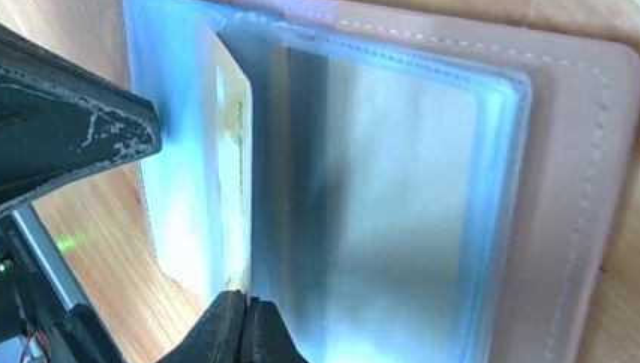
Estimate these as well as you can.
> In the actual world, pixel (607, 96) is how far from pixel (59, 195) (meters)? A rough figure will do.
0.28 meters.
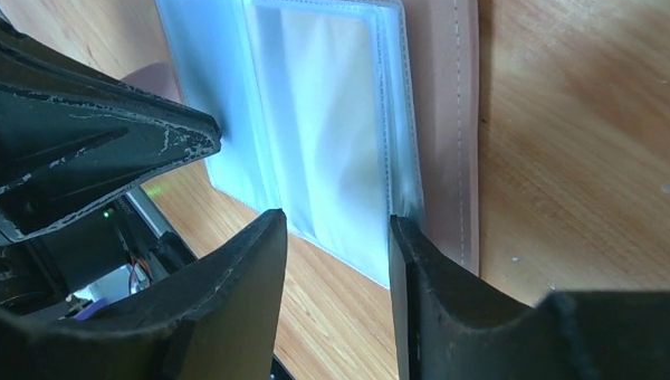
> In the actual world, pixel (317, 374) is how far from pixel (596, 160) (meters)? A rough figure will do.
0.22 meters.
